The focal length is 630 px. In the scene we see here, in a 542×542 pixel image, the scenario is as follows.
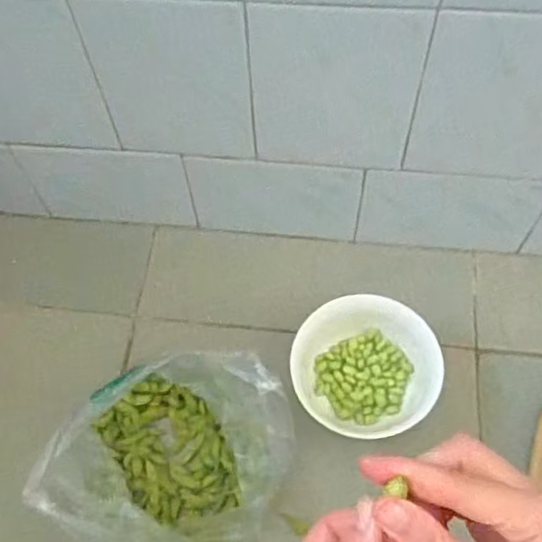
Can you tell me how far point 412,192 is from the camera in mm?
683

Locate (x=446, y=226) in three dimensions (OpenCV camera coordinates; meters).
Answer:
(0.201, -0.051, 0.730)

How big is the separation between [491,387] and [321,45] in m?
0.420

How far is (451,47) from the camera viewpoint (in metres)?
0.518

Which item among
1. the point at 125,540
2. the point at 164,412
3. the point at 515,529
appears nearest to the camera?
the point at 515,529

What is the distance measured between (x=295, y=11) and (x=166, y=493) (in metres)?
0.475

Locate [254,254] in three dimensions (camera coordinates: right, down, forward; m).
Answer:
(-0.021, -0.020, 0.776)

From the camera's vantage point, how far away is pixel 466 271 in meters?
0.754

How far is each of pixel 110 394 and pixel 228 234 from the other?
0.852ft

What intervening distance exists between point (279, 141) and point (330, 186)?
9.2cm

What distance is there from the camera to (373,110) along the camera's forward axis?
1.939 ft

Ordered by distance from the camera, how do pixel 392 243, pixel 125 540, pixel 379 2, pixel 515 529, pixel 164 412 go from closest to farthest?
pixel 515 529 < pixel 379 2 < pixel 125 540 < pixel 164 412 < pixel 392 243

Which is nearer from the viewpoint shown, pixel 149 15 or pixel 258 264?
pixel 149 15

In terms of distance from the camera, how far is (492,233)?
2.410 feet

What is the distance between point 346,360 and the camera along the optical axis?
69.7cm

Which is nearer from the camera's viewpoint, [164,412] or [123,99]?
[123,99]

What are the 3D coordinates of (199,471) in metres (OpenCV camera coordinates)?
(-0.076, 0.212, 0.665)

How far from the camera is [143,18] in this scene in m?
0.531

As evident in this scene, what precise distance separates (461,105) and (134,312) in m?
0.434

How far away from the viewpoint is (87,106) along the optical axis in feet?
2.088

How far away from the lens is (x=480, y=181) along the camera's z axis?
0.659 meters

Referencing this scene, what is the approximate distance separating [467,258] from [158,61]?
420mm

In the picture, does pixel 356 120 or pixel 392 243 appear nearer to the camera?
pixel 356 120
